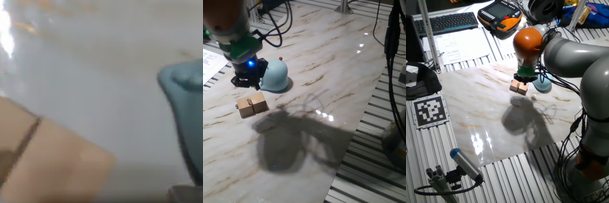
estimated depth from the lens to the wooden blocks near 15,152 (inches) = 13.3
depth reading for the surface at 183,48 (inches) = 15.6
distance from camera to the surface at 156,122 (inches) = 15.5
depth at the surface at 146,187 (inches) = 15.5
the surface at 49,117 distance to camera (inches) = 15.2
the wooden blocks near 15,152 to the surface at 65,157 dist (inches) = 1.1
